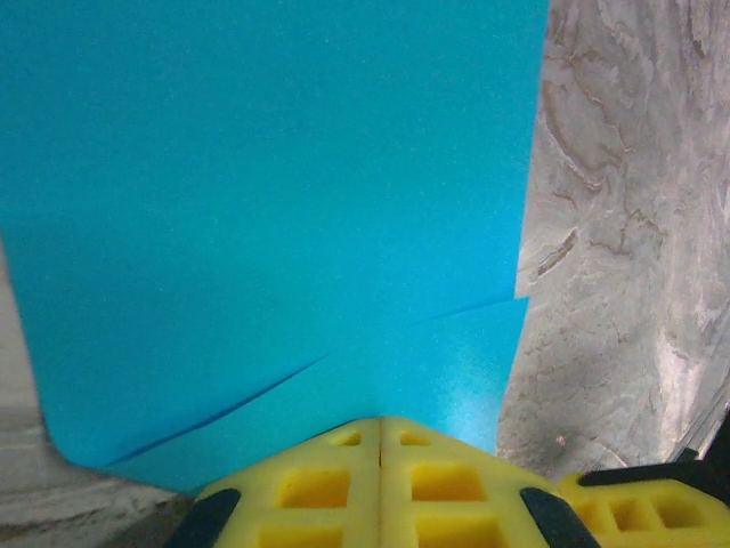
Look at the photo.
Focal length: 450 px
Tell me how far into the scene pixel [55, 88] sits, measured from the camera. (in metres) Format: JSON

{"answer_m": 0.046}

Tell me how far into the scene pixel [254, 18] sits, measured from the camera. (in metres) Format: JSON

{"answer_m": 0.059}

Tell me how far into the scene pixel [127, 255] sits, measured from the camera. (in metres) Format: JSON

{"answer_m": 0.055}

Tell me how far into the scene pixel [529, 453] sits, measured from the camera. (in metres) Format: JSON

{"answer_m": 0.155}

